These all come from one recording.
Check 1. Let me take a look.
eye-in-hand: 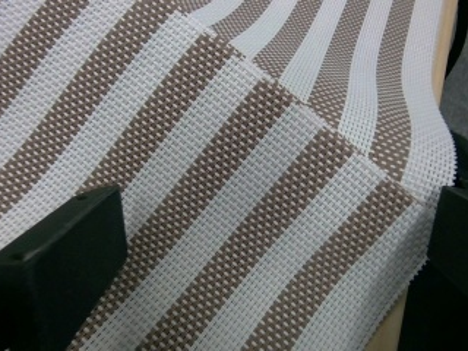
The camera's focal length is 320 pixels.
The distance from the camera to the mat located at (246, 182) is 106 mm.
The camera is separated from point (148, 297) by 97 mm.
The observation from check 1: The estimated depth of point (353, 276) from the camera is 102 mm.
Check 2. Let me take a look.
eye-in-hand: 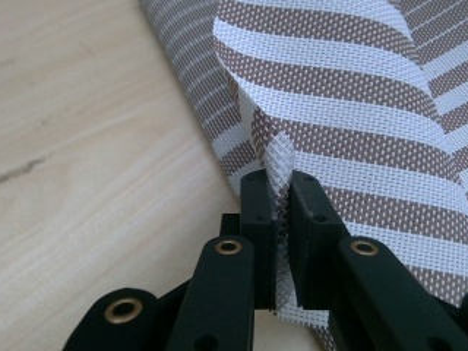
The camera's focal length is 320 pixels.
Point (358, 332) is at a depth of 62 mm.
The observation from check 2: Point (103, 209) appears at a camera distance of 160 mm.
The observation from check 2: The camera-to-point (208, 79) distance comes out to 189 mm.
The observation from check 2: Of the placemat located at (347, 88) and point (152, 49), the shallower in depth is the placemat located at (347, 88).
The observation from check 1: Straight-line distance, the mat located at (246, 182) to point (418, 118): 76 mm.
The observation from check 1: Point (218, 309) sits 100 mm from the camera.
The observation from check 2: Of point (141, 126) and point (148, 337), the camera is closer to point (148, 337).
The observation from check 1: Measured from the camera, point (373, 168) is 101 mm away.
